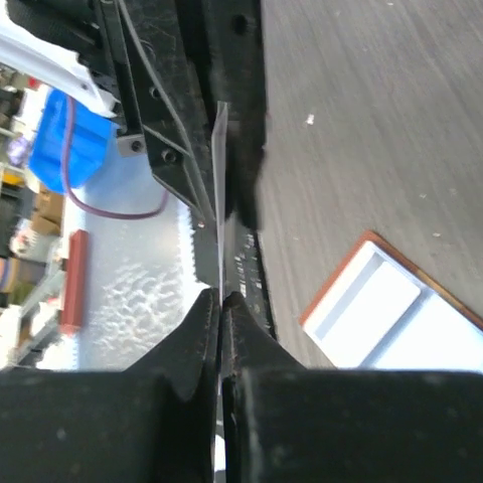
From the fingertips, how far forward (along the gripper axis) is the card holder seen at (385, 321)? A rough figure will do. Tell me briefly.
8 cm more.

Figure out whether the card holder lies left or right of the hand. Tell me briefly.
Easy: right.

